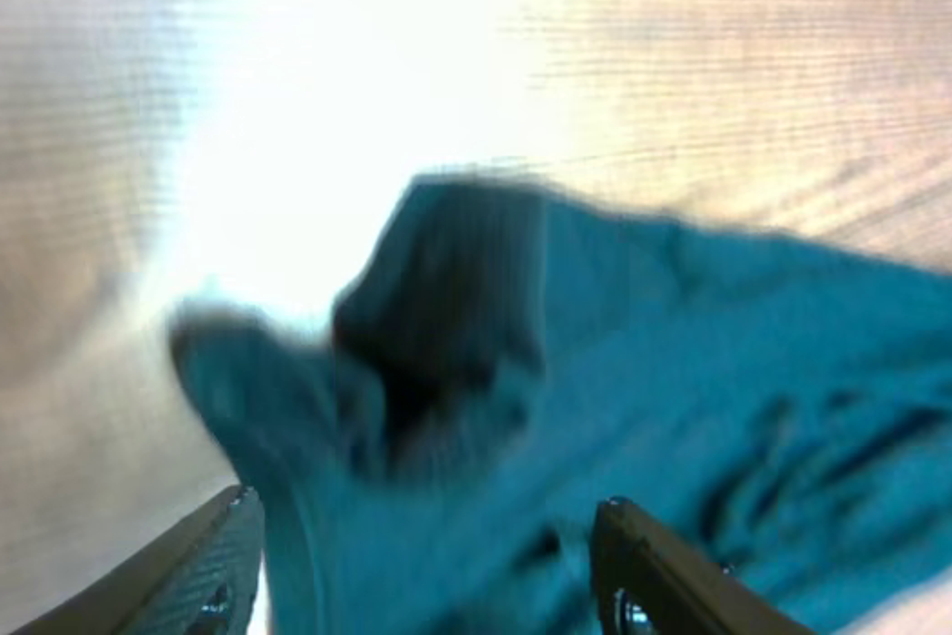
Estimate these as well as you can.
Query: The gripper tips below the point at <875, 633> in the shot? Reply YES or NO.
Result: NO.
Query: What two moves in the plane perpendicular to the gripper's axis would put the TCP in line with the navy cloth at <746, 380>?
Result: 0.143 m to the right, 0.074 m down.
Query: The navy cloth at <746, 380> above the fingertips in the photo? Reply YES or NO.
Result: YES.
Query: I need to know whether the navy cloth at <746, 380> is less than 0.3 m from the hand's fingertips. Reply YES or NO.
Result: YES.
